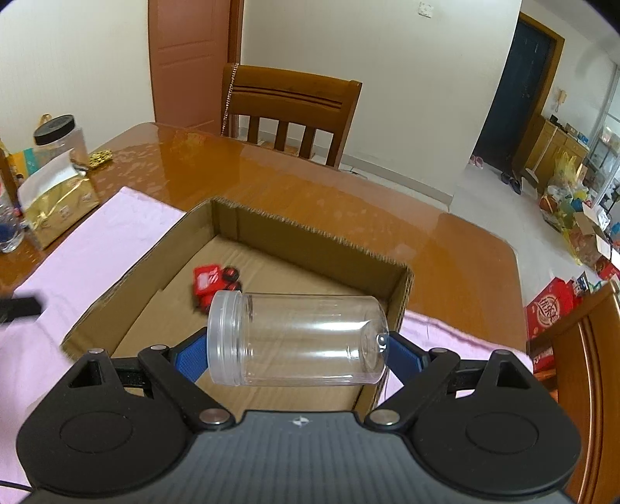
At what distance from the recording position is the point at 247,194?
0.46 meters

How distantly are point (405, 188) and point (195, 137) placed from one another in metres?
1.74

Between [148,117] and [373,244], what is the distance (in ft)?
4.92

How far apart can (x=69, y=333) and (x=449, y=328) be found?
0.41 m

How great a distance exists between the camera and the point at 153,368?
2.90 inches

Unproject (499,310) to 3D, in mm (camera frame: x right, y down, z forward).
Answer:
(301, 66, 357)

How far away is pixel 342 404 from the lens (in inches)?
9.59

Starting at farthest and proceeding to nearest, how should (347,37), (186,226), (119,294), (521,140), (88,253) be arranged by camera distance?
(521,140) > (347,37) > (88,253) > (186,226) > (119,294)

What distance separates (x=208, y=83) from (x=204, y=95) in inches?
3.84

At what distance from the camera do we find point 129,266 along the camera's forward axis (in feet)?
1.11

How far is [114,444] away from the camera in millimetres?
40

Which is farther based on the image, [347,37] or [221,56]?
[221,56]

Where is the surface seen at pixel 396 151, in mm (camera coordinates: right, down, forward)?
(682, -818, 1848)

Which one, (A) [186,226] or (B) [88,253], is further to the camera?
(B) [88,253]

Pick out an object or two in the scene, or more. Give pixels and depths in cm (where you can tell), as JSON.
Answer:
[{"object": "clear cylindrical plastic jar", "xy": [298, 339]}, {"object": "shallow open corrugated cardboard box", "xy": [321, 242], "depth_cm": 31.5}, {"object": "wooden slat-back chair", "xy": [291, 113], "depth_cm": 70.9}, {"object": "glossy brown wooden table", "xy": [271, 186], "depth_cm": 48.0}]

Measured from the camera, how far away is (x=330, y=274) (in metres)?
0.34

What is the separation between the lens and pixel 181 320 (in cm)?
28.4

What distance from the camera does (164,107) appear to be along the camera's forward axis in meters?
1.40
